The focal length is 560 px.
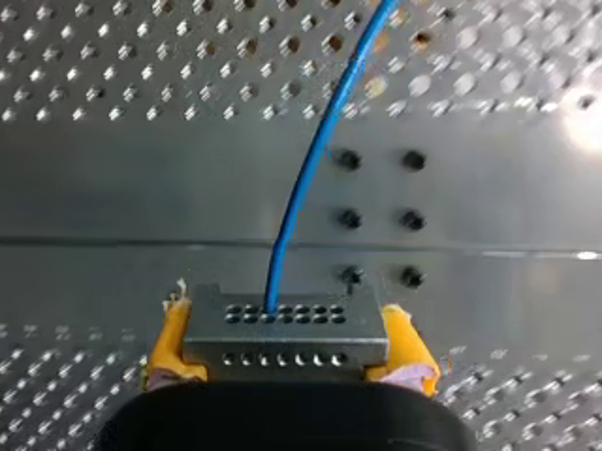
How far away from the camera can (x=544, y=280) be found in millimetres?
280

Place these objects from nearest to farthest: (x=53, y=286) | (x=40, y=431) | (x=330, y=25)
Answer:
(x=330, y=25) → (x=53, y=286) → (x=40, y=431)

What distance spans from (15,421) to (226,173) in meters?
0.21

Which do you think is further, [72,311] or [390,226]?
[72,311]

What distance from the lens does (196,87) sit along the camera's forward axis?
0.912 ft

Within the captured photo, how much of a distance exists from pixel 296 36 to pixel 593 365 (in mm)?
217

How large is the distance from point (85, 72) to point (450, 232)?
0.20 metres

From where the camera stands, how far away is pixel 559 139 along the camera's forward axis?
264 millimetres

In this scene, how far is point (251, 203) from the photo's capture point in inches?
11.37

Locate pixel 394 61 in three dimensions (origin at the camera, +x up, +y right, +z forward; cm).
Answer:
(7.5, 4.2, 26.4)

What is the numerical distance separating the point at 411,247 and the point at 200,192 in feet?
0.36

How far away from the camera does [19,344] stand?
1.073 feet

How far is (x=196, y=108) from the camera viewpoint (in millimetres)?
280

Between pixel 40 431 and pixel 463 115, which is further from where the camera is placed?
pixel 40 431

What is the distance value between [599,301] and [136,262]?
0.771ft

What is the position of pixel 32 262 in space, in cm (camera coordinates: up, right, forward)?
(-2.1, -15.0, 31.3)

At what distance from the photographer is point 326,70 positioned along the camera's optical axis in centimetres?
26.9

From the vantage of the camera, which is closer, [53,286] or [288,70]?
[288,70]

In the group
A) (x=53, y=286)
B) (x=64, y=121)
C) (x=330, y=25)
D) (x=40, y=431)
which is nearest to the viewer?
(x=330, y=25)

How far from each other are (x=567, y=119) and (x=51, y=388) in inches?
12.34

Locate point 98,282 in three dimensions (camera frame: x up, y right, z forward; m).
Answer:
(-0.032, -0.113, 0.311)

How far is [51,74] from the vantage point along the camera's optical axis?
28.5cm

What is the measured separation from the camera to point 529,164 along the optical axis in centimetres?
26.8
